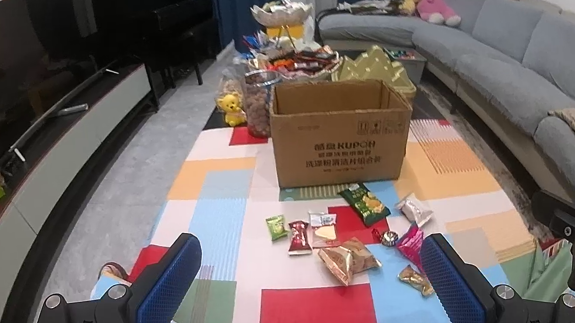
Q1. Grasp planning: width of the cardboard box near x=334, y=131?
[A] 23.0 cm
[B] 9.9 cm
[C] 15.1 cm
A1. [A] 23.0 cm

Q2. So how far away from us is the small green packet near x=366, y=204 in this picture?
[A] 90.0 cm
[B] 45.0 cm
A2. [B] 45.0 cm

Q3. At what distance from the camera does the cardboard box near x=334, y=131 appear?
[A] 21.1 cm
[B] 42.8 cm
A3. [B] 42.8 cm

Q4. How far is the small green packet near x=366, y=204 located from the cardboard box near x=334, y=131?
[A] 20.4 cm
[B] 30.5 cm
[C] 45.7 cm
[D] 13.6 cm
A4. [D] 13.6 cm

